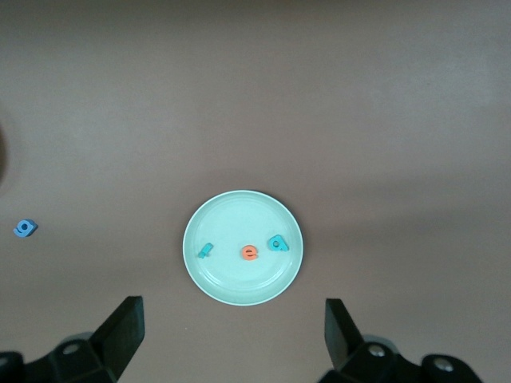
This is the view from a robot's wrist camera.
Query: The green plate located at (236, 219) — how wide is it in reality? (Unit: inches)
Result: 7.8 in.
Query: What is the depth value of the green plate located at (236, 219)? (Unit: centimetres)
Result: 52.2 cm.
